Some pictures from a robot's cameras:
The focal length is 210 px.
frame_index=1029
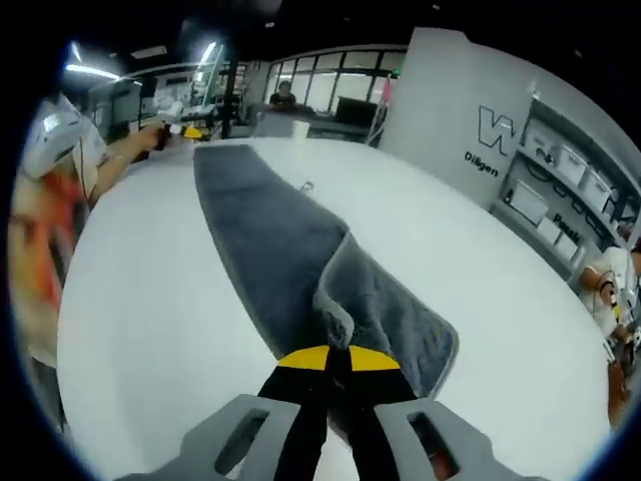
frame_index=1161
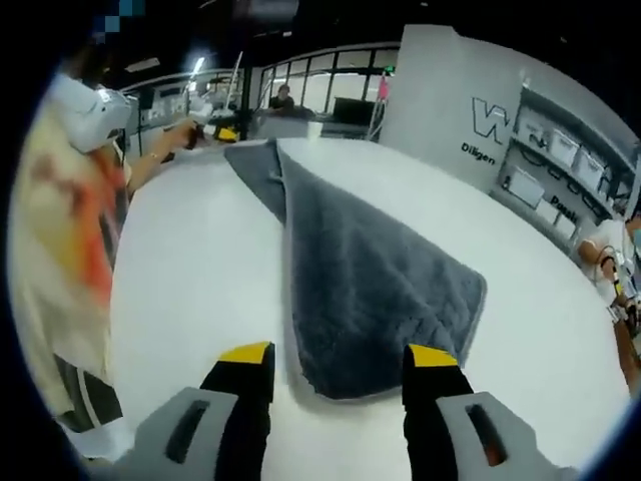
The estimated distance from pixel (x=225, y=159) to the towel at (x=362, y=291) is 53.3 cm.
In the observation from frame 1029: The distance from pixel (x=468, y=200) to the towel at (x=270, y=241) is 82.4 cm.
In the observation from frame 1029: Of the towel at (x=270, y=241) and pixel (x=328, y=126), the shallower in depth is the towel at (x=270, y=241).
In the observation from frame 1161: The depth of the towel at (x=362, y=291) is 20.4 cm.
